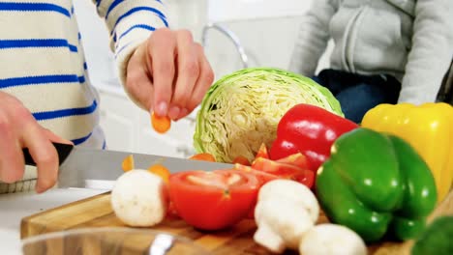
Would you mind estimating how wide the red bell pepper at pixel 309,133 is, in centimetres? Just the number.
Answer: 8.9
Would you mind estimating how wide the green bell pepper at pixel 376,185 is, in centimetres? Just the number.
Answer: 8.4
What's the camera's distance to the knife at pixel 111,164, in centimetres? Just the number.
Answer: 73.8
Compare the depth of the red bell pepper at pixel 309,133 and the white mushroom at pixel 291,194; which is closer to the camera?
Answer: white mushroom
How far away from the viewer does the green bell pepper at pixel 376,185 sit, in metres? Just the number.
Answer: 0.589
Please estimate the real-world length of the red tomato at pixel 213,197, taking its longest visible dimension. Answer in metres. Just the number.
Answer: 0.071
